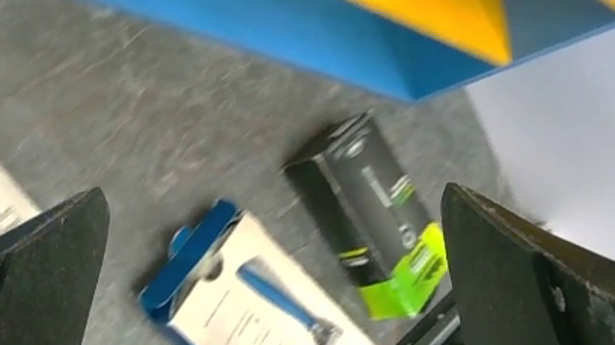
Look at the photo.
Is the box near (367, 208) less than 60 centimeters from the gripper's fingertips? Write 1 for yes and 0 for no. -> 1
